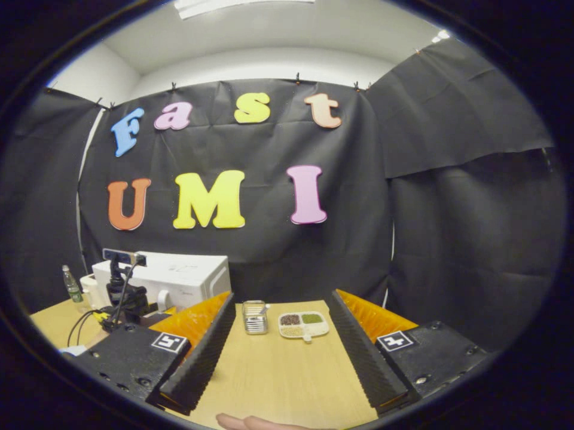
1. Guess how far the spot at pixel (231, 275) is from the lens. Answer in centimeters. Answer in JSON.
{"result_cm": 81.3}
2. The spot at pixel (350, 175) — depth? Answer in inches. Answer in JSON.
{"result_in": 35.8}
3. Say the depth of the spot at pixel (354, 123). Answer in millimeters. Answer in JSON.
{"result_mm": 915}
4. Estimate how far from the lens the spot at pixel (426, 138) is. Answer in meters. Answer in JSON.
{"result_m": 0.596}
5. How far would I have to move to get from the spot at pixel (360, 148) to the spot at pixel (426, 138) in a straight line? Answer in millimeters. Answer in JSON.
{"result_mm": 381}
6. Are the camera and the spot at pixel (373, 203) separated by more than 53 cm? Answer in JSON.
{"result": true}
